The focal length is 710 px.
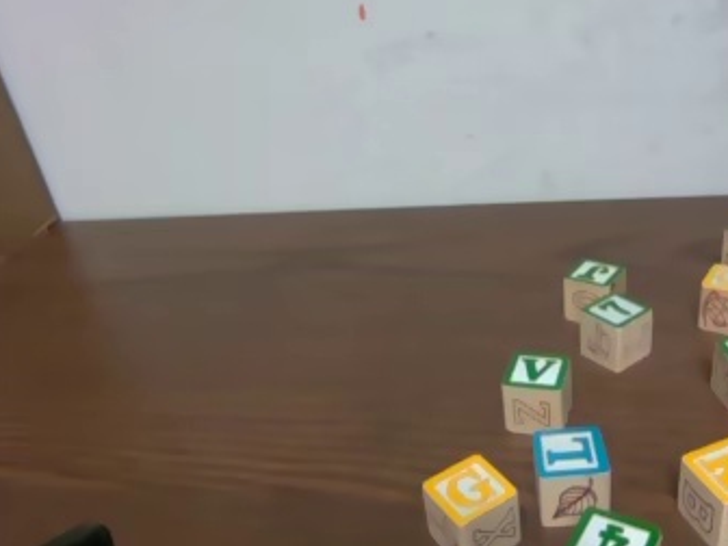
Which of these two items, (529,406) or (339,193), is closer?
(529,406)

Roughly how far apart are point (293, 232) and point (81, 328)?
0.187 meters

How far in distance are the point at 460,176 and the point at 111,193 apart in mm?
343

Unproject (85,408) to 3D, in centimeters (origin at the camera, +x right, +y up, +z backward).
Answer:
(-16.6, -8.2, -44.1)

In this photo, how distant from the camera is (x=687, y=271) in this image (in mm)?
460

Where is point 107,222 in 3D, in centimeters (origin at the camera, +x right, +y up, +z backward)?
(-25.0, 4.9, -73.4)

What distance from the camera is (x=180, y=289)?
56.9cm

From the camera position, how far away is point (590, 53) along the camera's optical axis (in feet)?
1.771

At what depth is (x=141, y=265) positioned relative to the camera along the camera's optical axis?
621mm

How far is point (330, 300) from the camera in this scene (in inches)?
20.06

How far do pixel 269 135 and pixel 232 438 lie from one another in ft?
1.095

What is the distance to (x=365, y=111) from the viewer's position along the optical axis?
0.613 m

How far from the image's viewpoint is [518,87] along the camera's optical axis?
567 millimetres

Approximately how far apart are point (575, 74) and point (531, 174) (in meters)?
0.089

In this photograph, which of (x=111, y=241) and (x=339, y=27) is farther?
(x=111, y=241)

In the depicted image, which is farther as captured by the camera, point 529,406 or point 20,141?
point 20,141

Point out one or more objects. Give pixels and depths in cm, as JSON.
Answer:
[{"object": "yellow block", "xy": [469, 512], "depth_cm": 27.1}]

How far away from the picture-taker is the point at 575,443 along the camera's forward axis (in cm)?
29.2
